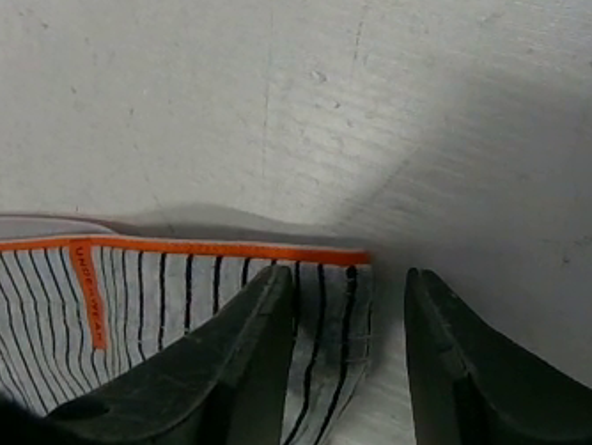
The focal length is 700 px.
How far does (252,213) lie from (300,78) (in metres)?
0.035

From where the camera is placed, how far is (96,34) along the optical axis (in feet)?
0.541

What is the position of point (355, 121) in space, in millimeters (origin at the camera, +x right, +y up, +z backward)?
(12, 21, -140)

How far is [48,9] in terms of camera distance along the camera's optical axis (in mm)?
169

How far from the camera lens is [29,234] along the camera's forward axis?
0.203 m

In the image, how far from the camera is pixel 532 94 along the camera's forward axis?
0.121m

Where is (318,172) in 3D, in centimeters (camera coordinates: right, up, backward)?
(0.5, 1.1, -14.9)

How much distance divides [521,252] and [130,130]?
0.096 meters

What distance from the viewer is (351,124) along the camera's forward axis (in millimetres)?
141

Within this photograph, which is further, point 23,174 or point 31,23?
point 23,174

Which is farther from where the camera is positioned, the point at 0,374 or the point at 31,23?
the point at 0,374

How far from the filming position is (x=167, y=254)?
0.564ft

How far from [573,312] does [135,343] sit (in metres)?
0.115

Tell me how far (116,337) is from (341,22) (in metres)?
0.110

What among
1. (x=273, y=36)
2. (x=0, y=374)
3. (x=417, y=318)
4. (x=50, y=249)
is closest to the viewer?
(x=417, y=318)

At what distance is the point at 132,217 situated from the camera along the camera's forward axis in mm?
182

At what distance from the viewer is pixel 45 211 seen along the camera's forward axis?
0.199 m

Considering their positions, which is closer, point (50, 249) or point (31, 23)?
point (31, 23)

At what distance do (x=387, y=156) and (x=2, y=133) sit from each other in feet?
0.371

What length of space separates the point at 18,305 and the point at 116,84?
8.2cm

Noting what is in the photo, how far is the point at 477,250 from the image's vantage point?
138 millimetres

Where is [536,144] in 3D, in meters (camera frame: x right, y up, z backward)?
(0.044, 0.014, -0.124)

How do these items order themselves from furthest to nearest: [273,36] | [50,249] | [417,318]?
1. [50,249]
2. [273,36]
3. [417,318]
